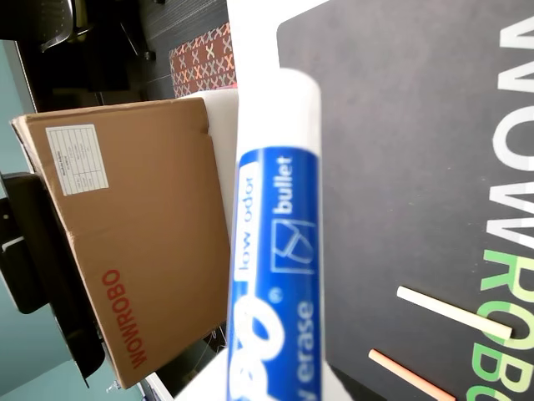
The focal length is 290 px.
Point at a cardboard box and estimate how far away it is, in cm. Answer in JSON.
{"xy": [134, 242], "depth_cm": 41.1}
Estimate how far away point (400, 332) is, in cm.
28.2
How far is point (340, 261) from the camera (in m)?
0.311
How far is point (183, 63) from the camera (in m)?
1.582
